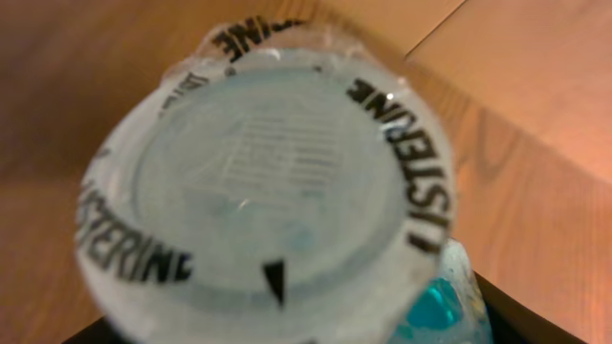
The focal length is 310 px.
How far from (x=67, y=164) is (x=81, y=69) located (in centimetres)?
8.5

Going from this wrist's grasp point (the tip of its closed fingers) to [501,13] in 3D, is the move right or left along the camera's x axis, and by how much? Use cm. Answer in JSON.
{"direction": "right", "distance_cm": 18.8}

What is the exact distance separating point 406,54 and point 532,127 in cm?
19.3

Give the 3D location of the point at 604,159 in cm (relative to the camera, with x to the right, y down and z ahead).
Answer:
(39.0, -1.5, 39.8)

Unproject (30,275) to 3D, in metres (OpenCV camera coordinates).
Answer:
(-0.193, 0.074, 0.217)

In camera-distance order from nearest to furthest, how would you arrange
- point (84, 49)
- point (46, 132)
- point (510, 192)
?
point (46, 132)
point (84, 49)
point (510, 192)

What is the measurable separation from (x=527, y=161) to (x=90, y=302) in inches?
19.15

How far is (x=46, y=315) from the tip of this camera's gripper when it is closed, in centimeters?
22.5

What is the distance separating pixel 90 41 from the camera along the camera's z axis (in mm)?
270

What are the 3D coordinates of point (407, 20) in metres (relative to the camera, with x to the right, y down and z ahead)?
(0.113, -0.162, 0.333)

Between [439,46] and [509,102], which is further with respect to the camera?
[509,102]

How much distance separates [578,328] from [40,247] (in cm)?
53.4

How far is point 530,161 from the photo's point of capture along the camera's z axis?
39.6cm

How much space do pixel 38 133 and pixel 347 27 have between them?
31.8 cm

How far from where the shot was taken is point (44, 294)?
0.711ft

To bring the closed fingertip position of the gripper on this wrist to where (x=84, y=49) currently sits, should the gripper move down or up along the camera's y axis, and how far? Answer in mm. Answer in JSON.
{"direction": "up", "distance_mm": 140}

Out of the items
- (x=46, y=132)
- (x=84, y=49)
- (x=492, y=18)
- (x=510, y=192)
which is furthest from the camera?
(x=510, y=192)

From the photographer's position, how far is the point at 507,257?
0.346m

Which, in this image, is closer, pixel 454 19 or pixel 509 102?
pixel 454 19

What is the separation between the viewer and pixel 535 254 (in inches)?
14.13

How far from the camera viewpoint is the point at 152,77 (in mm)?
279

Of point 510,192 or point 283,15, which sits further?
point 510,192

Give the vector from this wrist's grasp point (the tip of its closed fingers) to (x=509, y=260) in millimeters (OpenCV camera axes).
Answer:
(232, 66, 251)

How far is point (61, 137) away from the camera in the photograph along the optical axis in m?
0.245

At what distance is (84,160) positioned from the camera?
0.245 meters

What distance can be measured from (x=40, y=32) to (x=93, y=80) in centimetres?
5.8

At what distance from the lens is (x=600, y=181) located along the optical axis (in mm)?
428
